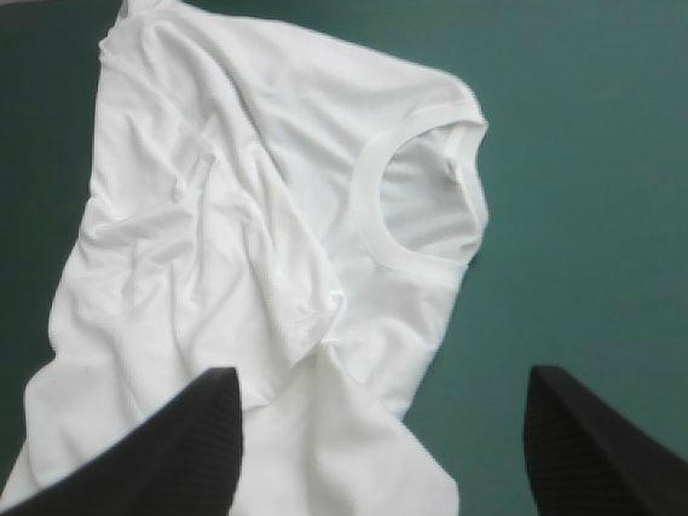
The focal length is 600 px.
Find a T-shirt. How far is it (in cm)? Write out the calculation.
Pixel: (230, 232)
Edges: (70, 255), (442, 336)
Size in pixels = sqrt((442 - 70)^2 + (336 - 255)^2) = 381 px
True size ≈ 28.3 cm
Distance = focal length * true size / size in pixels = 600 * 28.3 / 381 = 44.6 cm
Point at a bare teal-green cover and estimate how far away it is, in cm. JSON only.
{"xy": [629, 173], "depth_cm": 48.2}
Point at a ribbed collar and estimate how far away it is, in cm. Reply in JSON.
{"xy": [366, 196], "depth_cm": 47.4}
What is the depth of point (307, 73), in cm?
52.5
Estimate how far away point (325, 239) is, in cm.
45.8
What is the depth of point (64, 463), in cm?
38.0
